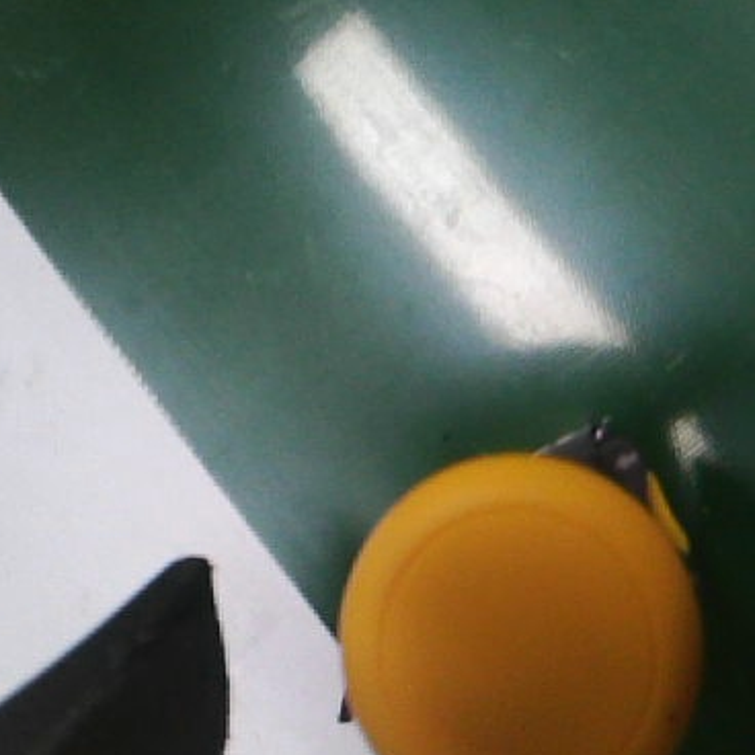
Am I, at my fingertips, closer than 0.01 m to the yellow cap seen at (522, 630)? No
